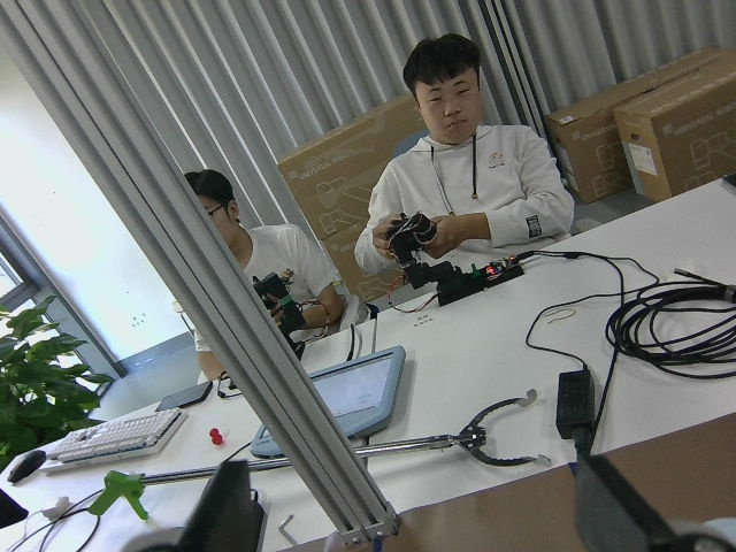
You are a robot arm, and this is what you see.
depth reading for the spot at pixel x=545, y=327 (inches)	37.9
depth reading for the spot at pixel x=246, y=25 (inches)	121.0
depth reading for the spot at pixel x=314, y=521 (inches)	31.4
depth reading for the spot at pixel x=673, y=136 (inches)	95.5
